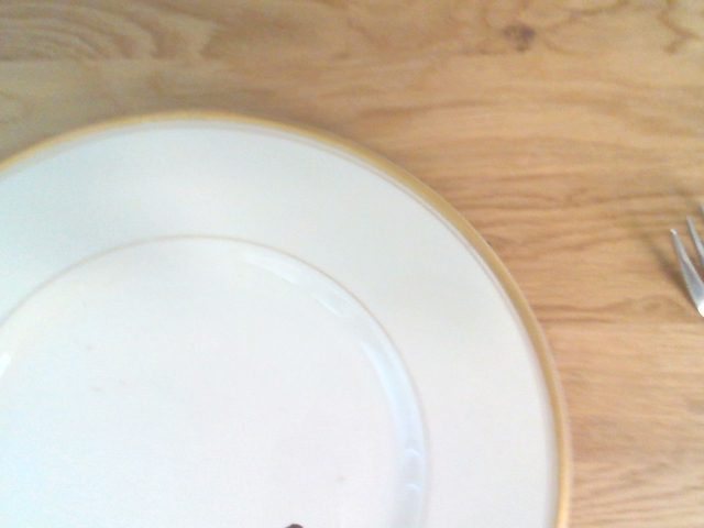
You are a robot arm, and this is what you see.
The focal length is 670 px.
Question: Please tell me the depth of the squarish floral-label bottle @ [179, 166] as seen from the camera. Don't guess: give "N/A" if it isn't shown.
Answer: N/A

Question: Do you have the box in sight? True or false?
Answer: False

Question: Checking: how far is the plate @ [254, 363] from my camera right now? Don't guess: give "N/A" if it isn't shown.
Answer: About 0.237 meters

